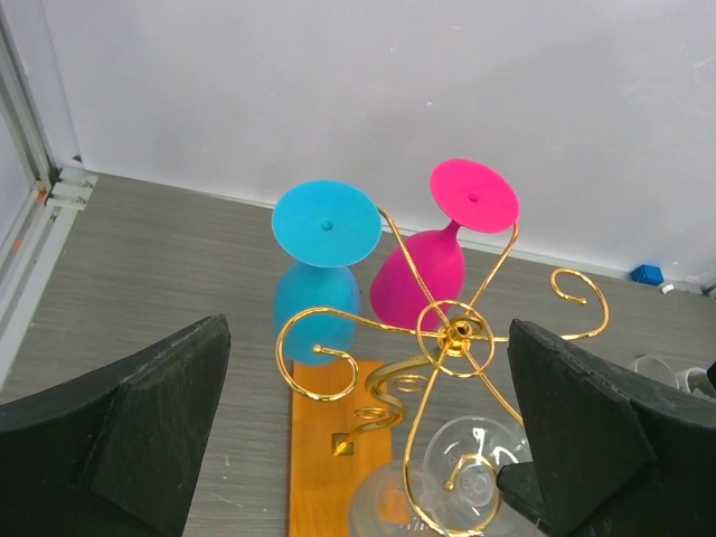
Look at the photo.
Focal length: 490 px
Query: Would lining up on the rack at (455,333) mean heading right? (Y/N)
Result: Y
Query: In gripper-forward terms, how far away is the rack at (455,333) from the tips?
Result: around 8.9cm
